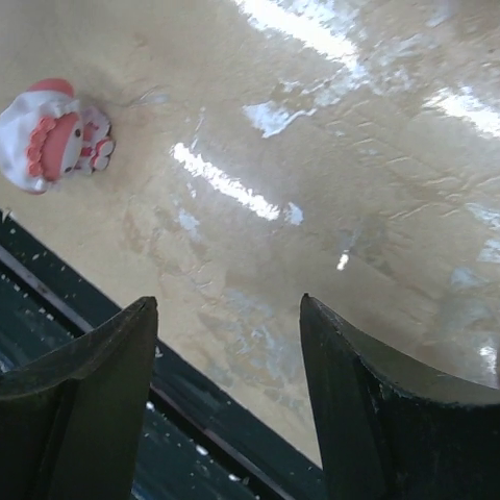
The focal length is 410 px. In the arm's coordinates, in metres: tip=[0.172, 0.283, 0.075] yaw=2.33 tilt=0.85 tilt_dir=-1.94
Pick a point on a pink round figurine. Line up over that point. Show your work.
Pink round figurine: pixel (47, 140)
Where the gripper would land: (282, 276)
Gap right in the image ~ -0.099 m
Gap up in the image ~ 0.067 m
Image right, in the arm's axes = (cos(yaw), sin(yaw)) = (cos(2.33), sin(2.33)) = (-0.688, 0.725)
Image up, in the arm's axes = (-sin(yaw), cos(yaw)) = (-0.725, -0.688)
Move = gap right * image right + gap up * image up = -0.099 * (-0.688, 0.725) + 0.067 * (-0.725, -0.688) = (0.020, -0.118) m
New position = tip + move = (0.172, 0.283) + (0.020, -0.118) = (0.192, 0.165) m
Distance to move = sqrt(0.020**2 + (-0.118)**2) = 0.120 m
Lined up before moving (within 0.02 m)? 0.120 >= 0.02, so no
